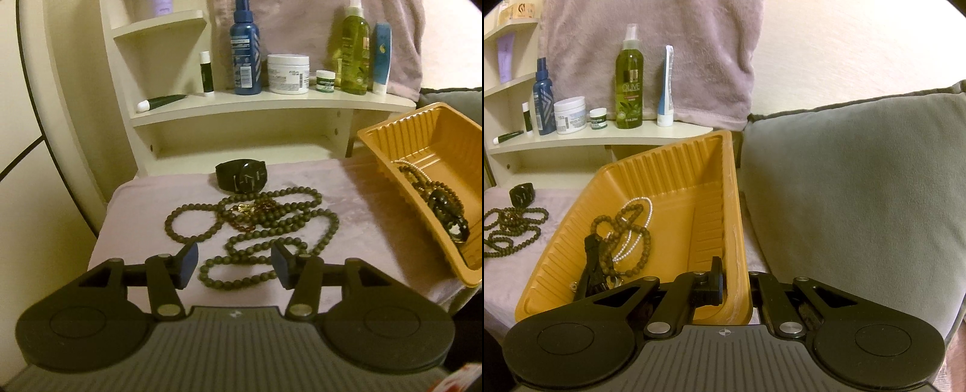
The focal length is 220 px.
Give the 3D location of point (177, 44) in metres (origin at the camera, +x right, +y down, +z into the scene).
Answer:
(-0.092, -0.228, 0.287)

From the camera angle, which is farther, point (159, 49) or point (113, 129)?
point (113, 129)

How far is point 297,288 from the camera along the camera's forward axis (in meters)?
0.072

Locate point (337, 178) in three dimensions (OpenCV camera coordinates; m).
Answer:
(0.135, -0.017, 0.281)

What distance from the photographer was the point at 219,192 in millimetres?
276

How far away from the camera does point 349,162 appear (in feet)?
1.025

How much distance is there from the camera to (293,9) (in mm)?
250

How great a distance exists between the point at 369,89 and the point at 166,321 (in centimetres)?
43.8

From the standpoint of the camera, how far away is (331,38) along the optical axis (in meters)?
0.278

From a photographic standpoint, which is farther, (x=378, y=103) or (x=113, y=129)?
(x=113, y=129)

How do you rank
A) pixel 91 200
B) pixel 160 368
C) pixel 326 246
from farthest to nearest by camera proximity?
pixel 91 200 → pixel 326 246 → pixel 160 368

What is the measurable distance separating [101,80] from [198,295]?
0.371 meters

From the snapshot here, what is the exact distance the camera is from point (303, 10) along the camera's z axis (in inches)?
9.88

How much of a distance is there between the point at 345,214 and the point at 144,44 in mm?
371

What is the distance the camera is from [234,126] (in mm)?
384

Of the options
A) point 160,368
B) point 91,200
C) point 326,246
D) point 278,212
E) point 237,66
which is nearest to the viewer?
point 160,368

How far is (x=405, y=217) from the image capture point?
215mm

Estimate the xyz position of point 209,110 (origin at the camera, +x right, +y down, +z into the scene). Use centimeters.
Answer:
(-3.4, -10.3, 27.5)

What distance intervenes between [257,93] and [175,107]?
0.115 meters

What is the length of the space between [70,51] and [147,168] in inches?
10.58

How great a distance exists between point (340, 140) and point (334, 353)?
35.9 centimetres

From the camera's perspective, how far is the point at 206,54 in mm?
269
